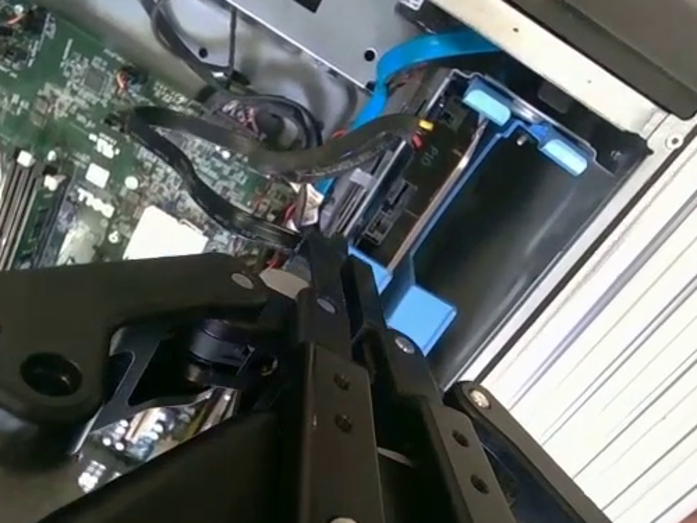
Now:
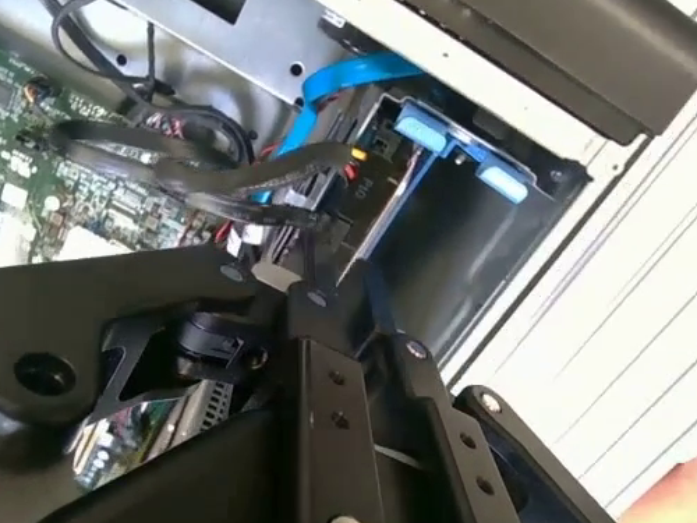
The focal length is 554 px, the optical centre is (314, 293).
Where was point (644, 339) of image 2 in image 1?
out of view
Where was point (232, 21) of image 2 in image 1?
[313, 9]
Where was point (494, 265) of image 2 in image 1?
[551, 240]
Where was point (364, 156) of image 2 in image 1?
[431, 127]
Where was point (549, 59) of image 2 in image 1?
[614, 34]
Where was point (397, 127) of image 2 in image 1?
[465, 100]
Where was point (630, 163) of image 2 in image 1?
[690, 138]
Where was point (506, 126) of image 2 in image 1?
[570, 98]
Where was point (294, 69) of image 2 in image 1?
[368, 54]
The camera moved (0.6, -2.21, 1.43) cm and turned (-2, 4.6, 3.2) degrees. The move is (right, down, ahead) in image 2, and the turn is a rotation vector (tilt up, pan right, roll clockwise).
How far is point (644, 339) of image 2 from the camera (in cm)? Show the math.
Same point in image 1: out of view, so can't triangulate
Depth ~ 37.4 cm
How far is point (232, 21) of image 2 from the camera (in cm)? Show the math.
Same point in image 1: (313, 9)
Lens distortion: small
Without the rotation = (313, 9) rotated by (2, -4.6, -3.2) degrees = (251, -15)
Shift in y = -15 - 21 = -36 px
Pixels from centre = -15 - 293 = -308 px
Depth = (focal length * move down - pixels from centre * move ahead) / shift = (554 * (-2.21) - (-308) * 1.43) / (-36) = (-1224.34 - (-440.44)) / (-36) = -783.9 / (-36) = 21.8 cm
